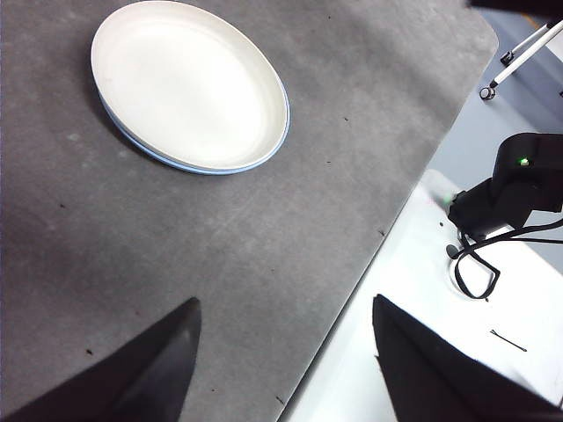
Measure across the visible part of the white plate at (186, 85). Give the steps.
Actual size ≈ 21.0 cm
Edge pixels: (103, 22), (273, 154)
Apparent size = √((273 − 103)² + (154 − 22)²) = 215 px
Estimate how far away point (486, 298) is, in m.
0.495
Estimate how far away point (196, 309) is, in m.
0.118
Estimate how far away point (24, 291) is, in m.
0.298
